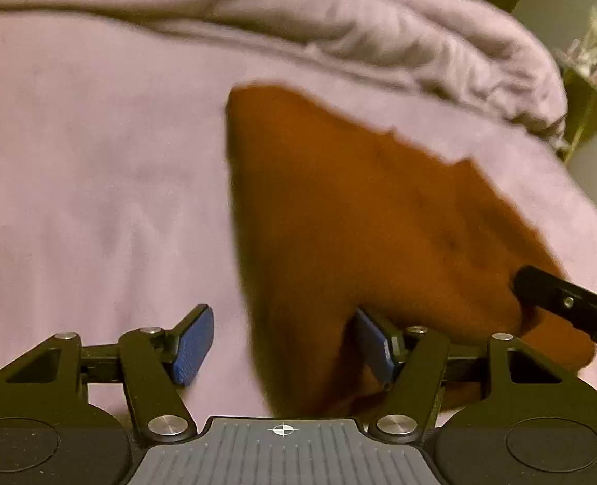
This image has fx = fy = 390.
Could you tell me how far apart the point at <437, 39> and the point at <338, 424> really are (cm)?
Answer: 61.0 cm
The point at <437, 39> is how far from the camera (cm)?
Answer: Close to 51.9 cm.
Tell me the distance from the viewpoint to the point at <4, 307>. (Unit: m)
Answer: Roughly 0.146 m from the viewpoint.
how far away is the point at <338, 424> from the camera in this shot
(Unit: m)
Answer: Depth: 0.064 m.
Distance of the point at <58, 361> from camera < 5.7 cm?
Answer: No
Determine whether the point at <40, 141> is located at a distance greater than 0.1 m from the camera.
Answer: Yes
